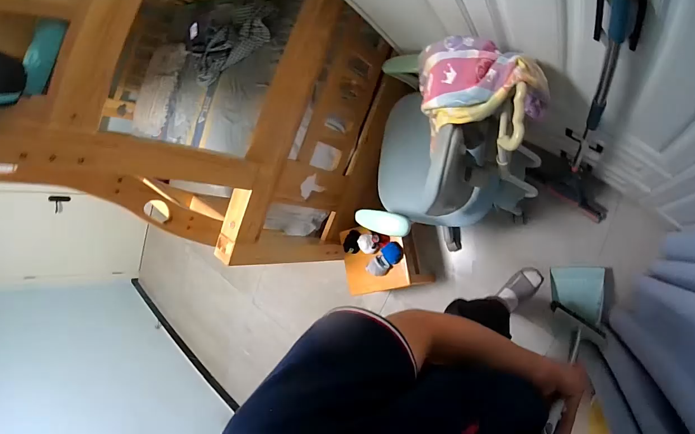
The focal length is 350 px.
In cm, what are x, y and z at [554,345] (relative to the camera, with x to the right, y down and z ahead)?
(91.6, 49.9, 121.0)

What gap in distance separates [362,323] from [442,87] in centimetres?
48.9

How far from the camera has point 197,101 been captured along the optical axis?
1.86 metres

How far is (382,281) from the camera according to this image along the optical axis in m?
1.30

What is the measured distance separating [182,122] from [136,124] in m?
0.64

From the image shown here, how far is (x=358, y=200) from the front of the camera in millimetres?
1367

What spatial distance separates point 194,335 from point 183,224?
166.0 centimetres

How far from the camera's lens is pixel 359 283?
4.445 ft

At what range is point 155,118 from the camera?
2.08m

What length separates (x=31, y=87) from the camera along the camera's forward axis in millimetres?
408

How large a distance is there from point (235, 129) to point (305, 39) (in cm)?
88.7

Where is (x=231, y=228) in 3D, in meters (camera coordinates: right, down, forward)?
(-0.337, 0.030, 0.963)

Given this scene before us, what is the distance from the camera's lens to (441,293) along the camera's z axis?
4.803ft

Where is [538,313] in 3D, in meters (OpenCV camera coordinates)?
(0.824, 0.365, 1.254)

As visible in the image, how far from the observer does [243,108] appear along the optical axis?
1.63 metres

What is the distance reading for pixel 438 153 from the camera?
662mm

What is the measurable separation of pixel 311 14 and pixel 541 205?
1074 mm
